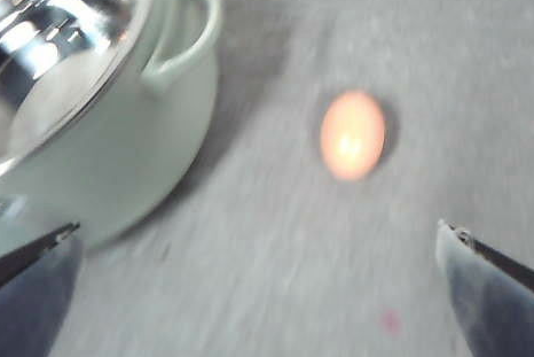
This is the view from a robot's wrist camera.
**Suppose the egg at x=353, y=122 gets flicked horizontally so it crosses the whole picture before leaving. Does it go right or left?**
left

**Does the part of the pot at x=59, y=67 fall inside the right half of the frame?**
no

